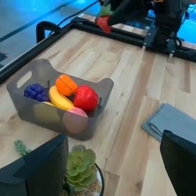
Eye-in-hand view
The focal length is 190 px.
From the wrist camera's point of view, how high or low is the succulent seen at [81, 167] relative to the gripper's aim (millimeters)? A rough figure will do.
down: 119 mm
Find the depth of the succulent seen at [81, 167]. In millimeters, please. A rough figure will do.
273 mm
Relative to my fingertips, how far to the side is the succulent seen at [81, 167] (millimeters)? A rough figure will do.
left: 32 mm
